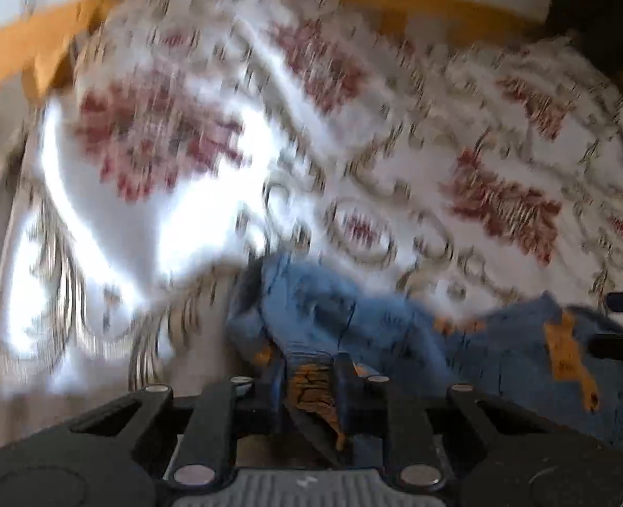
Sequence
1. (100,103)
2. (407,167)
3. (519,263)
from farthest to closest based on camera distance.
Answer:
(407,167), (519,263), (100,103)

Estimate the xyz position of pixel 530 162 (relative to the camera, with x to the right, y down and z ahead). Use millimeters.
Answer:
(329, -140, 502)

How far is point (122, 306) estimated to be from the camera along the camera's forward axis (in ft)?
0.557

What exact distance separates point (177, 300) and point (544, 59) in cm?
81.3

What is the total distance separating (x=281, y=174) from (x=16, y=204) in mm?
225

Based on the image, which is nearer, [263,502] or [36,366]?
[263,502]

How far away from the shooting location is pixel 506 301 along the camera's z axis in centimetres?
30.4

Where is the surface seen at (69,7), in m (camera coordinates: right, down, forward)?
(-0.337, -0.350, 0.377)

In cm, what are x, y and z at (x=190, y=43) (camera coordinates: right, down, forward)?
(-14.0, -24.6, 38.5)

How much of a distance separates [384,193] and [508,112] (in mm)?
310

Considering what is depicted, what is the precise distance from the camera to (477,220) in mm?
386

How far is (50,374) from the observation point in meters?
0.126

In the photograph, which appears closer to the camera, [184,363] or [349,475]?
[349,475]

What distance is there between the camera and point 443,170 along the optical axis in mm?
451

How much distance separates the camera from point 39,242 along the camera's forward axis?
152 millimetres

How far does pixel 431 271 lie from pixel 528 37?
77.5 cm

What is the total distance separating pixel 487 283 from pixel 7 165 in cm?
39.5

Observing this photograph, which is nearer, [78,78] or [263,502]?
[263,502]

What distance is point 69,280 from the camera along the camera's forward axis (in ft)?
0.509

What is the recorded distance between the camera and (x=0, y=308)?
12.1 centimetres

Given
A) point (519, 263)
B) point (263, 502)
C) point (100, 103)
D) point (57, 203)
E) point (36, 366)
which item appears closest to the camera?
point (263, 502)

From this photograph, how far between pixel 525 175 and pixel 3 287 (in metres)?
0.566

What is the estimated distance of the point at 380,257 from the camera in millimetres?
318
